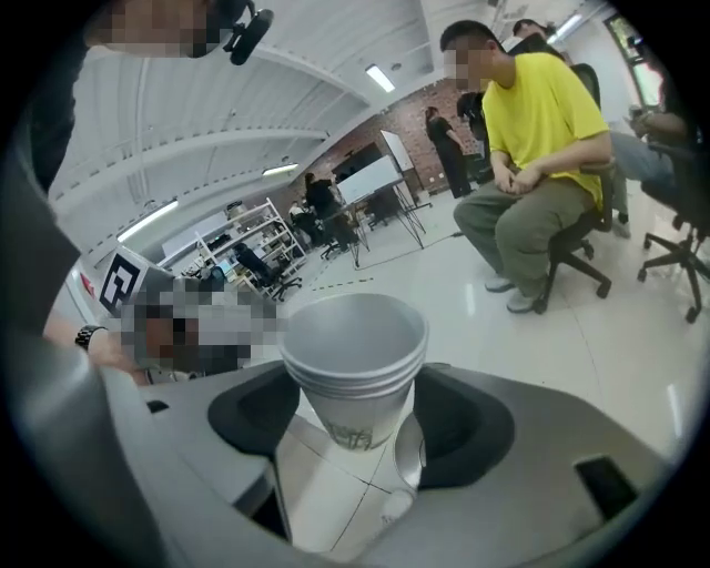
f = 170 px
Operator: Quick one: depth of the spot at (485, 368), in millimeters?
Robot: 530 mm
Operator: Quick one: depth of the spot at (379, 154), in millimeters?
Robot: 3053 mm
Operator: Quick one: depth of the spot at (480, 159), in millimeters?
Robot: 2307 mm
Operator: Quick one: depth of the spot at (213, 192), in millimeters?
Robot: 2819 mm
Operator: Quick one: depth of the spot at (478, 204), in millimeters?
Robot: 604 mm
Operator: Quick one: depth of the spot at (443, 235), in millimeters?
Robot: 1684 mm
